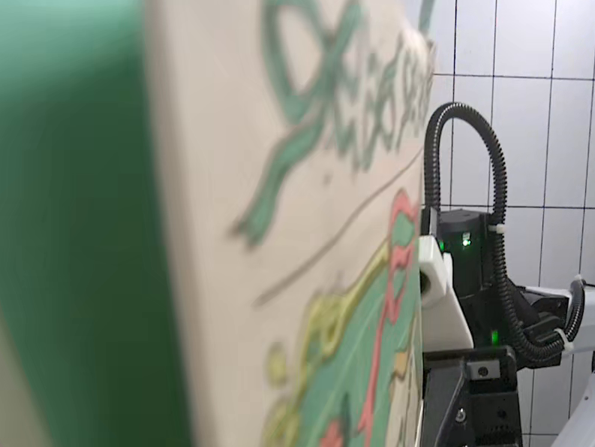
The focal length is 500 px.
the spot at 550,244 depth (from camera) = 26in
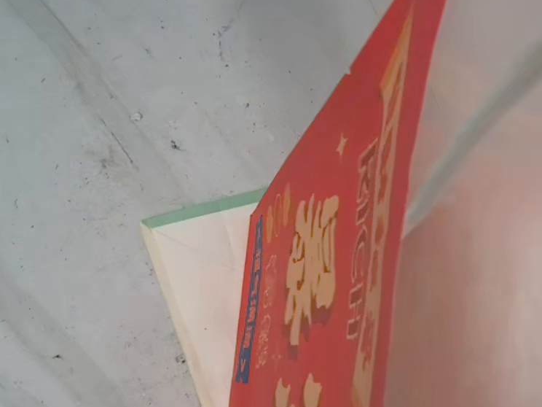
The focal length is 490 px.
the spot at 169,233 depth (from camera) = 14in
